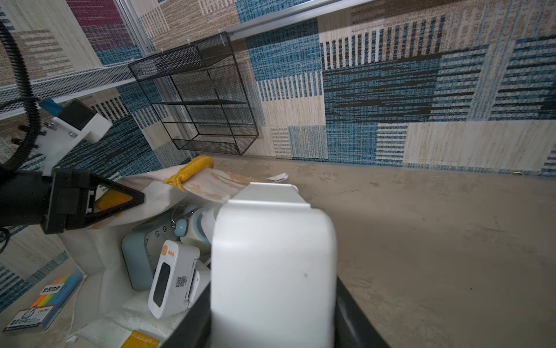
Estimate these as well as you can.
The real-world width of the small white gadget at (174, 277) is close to 6.3 centimetres.
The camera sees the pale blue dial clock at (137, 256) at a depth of 32.7 centimetres.
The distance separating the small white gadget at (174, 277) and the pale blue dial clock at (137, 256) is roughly 8.5 centimetres.
